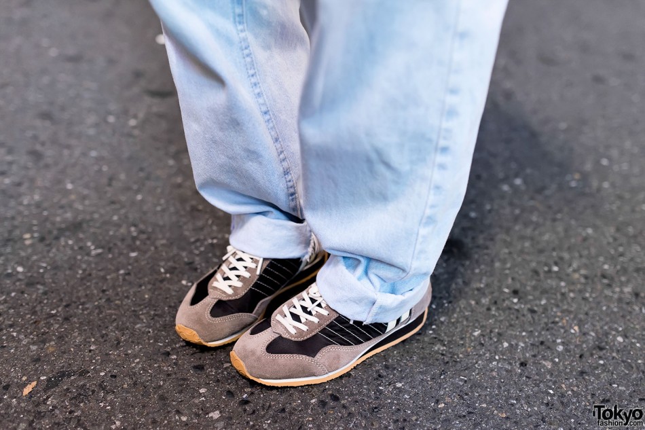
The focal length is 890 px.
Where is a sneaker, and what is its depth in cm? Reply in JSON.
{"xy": [316, 342], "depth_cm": 106.8}
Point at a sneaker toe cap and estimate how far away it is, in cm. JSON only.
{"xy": [273, 361], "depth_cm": 105.3}
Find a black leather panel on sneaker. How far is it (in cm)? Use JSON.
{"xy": [328, 337], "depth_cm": 107.1}
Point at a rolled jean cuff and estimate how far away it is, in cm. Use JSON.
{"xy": [366, 293], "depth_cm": 102.9}
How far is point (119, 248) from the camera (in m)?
1.27
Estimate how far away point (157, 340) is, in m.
1.13
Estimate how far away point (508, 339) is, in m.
1.16
